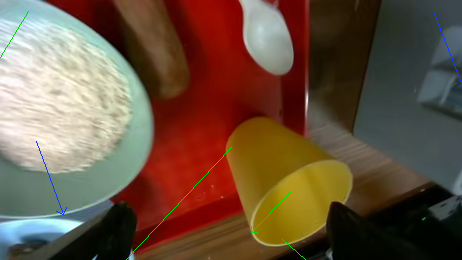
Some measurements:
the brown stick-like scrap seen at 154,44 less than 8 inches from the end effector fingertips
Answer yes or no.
yes
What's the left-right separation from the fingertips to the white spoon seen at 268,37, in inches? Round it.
right by 1
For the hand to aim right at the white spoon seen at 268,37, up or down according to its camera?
up
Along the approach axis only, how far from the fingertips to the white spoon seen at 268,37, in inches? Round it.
4
